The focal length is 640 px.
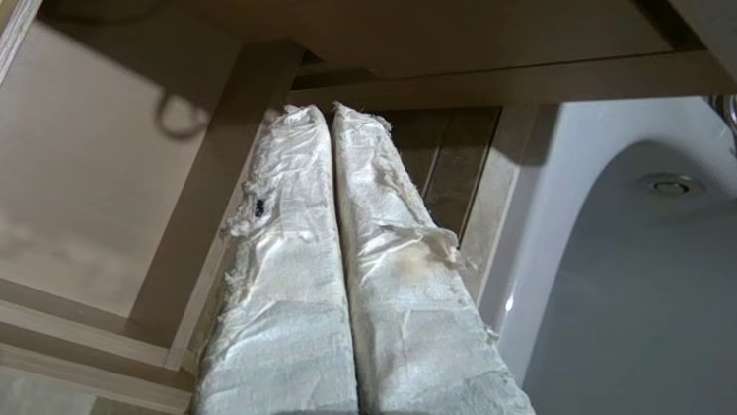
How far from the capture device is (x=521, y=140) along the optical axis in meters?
0.651

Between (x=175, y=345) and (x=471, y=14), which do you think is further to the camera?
(x=175, y=345)

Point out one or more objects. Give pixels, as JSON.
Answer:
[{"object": "white tub", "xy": [656, 301]}]

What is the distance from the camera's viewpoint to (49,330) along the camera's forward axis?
54.1 cm

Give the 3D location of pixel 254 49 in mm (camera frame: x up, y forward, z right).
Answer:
(190, 754, -138)

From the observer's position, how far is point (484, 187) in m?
0.634

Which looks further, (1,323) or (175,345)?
(175,345)

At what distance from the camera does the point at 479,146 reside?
643 mm

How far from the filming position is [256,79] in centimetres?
73.3

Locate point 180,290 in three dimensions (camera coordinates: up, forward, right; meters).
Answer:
(-0.090, 0.680, -0.204)

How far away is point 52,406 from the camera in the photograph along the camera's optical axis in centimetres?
88.7

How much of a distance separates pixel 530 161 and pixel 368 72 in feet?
0.599

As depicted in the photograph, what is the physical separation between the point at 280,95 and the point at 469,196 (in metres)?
0.232

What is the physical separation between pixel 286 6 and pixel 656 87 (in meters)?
0.290

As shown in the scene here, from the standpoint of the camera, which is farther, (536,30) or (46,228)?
(46,228)

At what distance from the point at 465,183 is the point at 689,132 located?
365 millimetres

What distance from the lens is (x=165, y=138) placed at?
0.722 metres

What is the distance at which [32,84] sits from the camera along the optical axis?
2.006 ft
